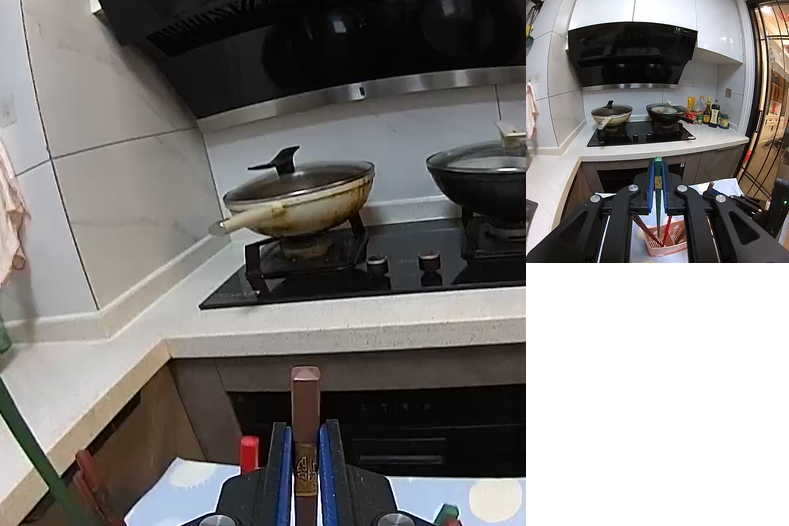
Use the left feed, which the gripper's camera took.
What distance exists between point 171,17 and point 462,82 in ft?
2.154

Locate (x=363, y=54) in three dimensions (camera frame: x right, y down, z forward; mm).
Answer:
(214, -482, 950)

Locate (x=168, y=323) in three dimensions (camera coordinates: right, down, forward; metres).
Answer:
(-0.178, 0.109, 0.836)

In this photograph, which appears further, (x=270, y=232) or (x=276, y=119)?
(x=276, y=119)

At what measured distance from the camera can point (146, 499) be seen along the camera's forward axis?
1.546ft

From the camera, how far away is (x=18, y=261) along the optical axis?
83.1 centimetres

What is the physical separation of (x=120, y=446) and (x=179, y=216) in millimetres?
618

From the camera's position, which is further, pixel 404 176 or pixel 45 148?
pixel 404 176

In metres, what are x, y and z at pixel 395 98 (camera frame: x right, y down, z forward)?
(0.316, -0.415, 1.050)

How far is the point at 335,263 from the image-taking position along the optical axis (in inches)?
34.68

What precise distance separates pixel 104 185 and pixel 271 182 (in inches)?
13.24

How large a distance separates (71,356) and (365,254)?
1.996ft

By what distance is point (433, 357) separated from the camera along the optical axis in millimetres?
621

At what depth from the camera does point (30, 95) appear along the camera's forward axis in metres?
0.722

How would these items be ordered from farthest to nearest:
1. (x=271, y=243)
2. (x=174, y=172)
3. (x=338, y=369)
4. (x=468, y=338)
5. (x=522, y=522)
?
(x=174, y=172) > (x=271, y=243) > (x=338, y=369) > (x=468, y=338) > (x=522, y=522)

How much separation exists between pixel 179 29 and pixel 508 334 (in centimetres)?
86.9

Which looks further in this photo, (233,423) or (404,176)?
(404,176)

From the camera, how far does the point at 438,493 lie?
366 millimetres

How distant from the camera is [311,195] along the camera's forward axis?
32.44 inches

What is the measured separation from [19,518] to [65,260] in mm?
493

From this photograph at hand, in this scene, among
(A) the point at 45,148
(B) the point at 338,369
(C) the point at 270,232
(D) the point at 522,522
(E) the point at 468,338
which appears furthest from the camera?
(C) the point at 270,232

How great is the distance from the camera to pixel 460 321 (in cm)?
58.2

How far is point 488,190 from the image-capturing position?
0.707 metres
